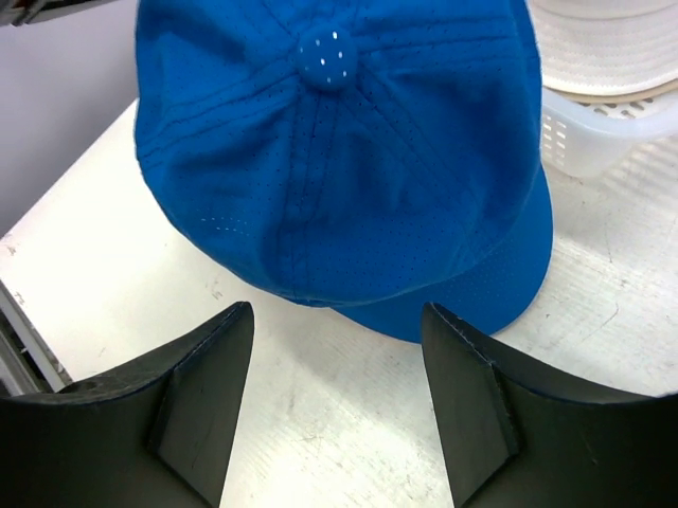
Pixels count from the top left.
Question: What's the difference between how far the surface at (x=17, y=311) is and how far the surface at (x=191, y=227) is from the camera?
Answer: Close to 275 mm.

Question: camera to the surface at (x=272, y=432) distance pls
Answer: It's about 296 mm away.

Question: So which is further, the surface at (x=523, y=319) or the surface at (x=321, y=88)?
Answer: Probably the surface at (x=523, y=319).

